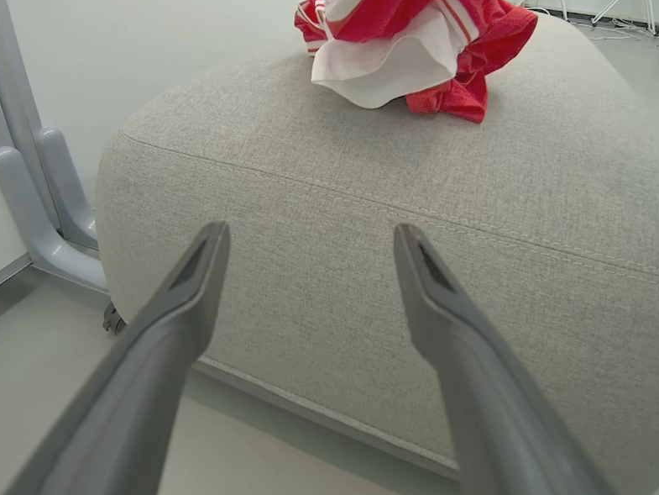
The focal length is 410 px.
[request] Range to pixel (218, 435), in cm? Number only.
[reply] 48.0
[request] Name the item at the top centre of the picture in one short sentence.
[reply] It is a crumpled bundle of red and white fabric.
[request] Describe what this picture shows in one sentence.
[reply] Two grey gripper fingers reach towards a rounded, grey upholstered seat with a crumpled red and white cloth on top, standing on a pale floor.
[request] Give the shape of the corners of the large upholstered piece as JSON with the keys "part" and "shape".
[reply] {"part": "corners", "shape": "rounded"}
